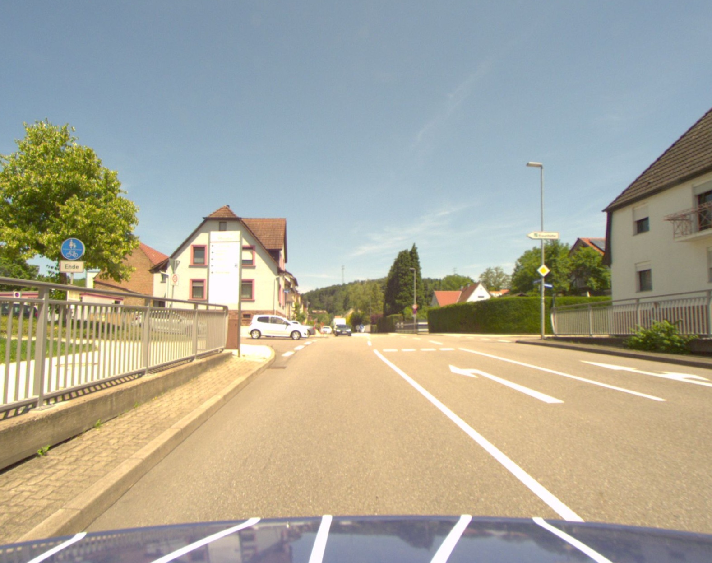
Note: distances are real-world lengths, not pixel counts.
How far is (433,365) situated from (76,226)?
12.9 metres

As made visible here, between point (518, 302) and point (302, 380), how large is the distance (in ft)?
89.3

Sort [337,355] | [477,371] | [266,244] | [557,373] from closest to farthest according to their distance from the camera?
[557,373] < [477,371] < [337,355] < [266,244]

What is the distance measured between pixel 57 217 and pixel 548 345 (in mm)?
20250

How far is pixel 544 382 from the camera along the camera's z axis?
9177mm

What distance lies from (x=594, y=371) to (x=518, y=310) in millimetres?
23309

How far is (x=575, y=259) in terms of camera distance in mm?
35320

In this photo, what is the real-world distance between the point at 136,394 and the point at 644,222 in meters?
25.7

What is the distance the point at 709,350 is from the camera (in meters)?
11.1

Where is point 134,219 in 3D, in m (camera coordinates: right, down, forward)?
(-9.64, -2.64, 17.20)

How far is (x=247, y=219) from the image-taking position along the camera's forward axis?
38.2m

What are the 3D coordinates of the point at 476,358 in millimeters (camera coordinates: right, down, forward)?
(3880, 2582, 13750)

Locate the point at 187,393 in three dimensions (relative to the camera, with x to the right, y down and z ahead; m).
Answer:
(-3.16, 2.09, 7.29)

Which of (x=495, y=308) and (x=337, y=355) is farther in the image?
(x=495, y=308)

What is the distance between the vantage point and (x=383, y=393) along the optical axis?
7987 millimetres

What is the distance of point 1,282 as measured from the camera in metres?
46.2

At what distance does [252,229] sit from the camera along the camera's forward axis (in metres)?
37.2

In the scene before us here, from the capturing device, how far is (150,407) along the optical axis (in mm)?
6046

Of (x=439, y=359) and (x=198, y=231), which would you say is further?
(x=198, y=231)

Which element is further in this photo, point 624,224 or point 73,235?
point 624,224

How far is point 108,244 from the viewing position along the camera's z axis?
14.7m

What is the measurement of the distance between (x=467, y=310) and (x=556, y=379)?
26.7 meters

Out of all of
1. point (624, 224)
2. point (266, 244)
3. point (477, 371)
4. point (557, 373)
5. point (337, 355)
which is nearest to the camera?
point (557, 373)
